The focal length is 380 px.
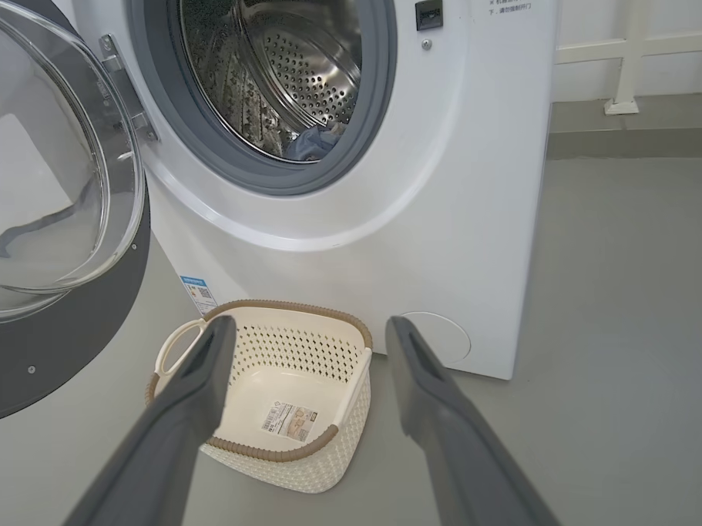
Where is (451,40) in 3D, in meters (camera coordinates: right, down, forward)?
(0.079, -0.178, 0.315)

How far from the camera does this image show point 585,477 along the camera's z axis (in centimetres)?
42.8

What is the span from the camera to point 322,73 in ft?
2.196

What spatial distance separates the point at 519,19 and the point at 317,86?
0.462 meters

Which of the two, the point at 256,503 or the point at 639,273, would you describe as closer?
the point at 256,503

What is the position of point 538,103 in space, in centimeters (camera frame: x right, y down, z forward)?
(14.1, -12.1, 30.9)

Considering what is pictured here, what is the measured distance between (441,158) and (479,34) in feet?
0.335

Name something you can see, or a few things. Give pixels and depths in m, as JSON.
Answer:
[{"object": "steel drum", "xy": [298, 66], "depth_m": 0.665}]

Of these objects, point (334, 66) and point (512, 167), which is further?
point (334, 66)

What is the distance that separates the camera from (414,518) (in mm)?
414

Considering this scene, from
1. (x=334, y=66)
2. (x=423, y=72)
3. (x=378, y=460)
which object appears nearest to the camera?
(x=423, y=72)

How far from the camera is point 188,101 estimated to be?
18.66 inches

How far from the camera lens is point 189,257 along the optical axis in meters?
0.626

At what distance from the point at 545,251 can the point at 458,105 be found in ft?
1.636

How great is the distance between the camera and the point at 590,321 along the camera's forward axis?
60.1 cm

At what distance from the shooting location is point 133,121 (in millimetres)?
464

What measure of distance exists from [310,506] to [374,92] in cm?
45.5

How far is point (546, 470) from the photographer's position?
1.437 feet
